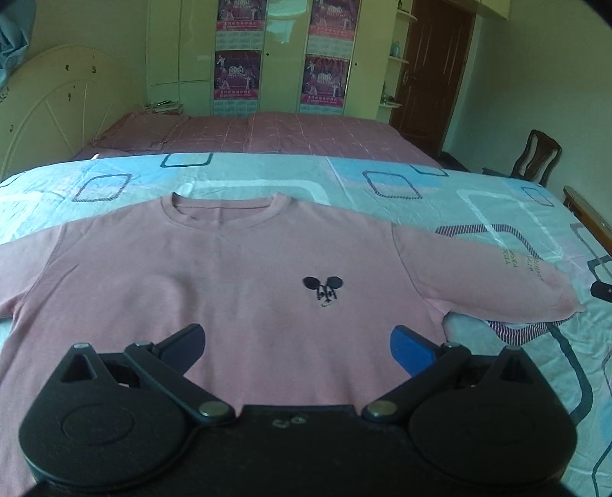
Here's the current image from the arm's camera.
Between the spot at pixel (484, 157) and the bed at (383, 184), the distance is 285.1 centimetres.
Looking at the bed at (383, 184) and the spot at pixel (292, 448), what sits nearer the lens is the spot at pixel (292, 448).
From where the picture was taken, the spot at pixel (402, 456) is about 4.4 centimetres away.
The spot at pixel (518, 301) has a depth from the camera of 32.8 centimetres.
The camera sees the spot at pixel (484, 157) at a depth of 248.9 centimetres.
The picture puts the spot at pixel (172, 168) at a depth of 50.8 centimetres.
